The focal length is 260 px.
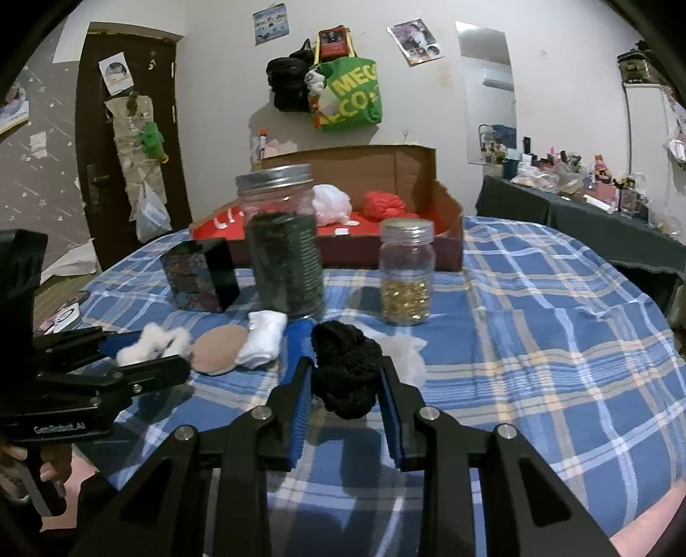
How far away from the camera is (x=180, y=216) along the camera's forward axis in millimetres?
1437

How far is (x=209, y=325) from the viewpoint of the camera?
0.736 ft

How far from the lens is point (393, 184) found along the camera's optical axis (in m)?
0.48

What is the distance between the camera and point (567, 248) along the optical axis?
312mm

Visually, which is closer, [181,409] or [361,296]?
[181,409]

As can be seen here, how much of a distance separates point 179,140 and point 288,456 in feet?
6.40

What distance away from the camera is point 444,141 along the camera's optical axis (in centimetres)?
110.1

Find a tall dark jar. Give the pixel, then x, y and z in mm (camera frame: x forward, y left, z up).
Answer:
[285,253], at (179, 41, 31)

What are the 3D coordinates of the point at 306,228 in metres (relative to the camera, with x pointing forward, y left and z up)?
(0.180, 0.026, 0.049)

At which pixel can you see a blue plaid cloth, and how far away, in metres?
(536,321), 0.179 metres

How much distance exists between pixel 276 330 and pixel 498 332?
17.1 centimetres

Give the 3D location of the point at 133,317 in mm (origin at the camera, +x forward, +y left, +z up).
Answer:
(245, 257, -25)

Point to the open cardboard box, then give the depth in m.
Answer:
[386,172], 0.464 m

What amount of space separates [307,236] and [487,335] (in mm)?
156

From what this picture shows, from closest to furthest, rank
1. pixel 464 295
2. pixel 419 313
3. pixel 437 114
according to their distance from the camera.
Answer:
pixel 419 313, pixel 464 295, pixel 437 114

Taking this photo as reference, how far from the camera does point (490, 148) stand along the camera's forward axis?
3.461 feet

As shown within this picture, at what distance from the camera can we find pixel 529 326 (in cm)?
17.7

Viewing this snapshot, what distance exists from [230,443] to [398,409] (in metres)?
0.05

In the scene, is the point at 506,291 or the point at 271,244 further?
the point at 506,291

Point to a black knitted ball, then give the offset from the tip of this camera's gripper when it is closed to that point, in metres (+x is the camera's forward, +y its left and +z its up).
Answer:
[347,369], offset (-0.030, 0.000, 0.009)

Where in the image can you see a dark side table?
(579, 214)

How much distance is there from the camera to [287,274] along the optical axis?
18.7 centimetres
